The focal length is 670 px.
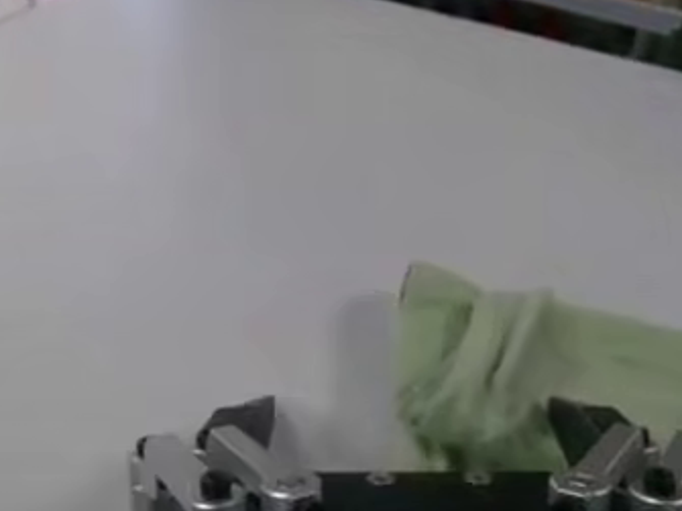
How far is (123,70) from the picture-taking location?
1.340 ft

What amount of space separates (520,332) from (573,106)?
27.1 centimetres

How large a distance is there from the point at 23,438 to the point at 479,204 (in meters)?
0.24

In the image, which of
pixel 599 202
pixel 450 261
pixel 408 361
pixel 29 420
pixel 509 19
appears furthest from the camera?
pixel 509 19

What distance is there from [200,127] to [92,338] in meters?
0.16

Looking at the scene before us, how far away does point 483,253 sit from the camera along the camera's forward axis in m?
0.32

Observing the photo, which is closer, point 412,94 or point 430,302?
point 430,302

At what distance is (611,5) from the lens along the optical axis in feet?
3.34

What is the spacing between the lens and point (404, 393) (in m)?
0.24

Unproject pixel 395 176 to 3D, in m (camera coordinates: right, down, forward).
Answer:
(0.030, -0.043, 0.363)

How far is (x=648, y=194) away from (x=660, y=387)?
6.85 inches

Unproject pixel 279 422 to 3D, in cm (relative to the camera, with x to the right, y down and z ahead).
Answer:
(-2.0, 5.6, 22.6)

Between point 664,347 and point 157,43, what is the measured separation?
35.5 centimetres

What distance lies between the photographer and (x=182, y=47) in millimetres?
445

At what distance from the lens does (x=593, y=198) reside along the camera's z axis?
1.246ft

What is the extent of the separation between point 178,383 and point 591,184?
0.27 metres

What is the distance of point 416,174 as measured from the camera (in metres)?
0.37

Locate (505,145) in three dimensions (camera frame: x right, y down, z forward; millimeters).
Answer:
(104, -69, 414)

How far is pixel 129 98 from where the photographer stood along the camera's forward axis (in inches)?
15.08

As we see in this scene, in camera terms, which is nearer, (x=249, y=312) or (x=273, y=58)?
(x=249, y=312)

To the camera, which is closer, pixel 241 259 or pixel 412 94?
pixel 241 259

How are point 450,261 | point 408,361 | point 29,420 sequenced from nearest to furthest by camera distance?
point 29,420, point 408,361, point 450,261

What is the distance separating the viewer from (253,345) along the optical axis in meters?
0.25
